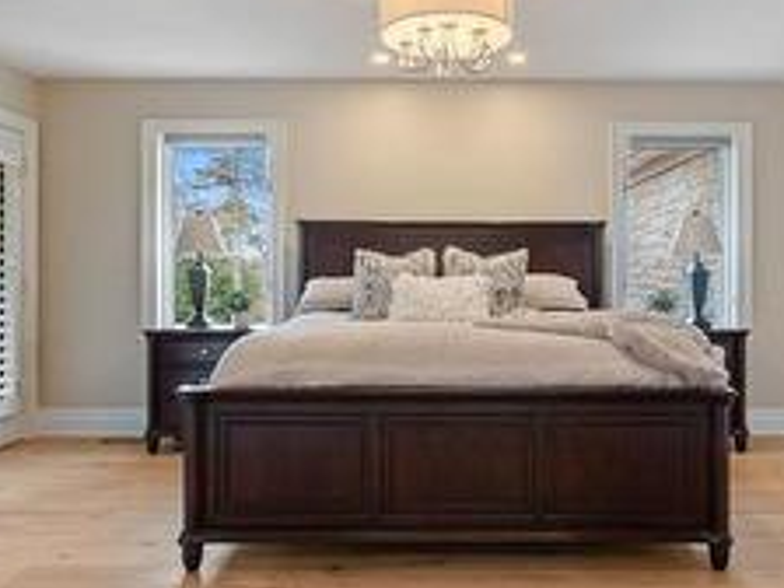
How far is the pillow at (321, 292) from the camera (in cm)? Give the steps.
Edge pixels: (300, 295), (353, 295)
Real span ~ 32.6 cm
Span in pixels = 353 - 300 = 53 px
Focal length ~ 880 px
Depth = focal length * real span / span in pixels = 880 * 32.6 / 53 = 541.3 cm
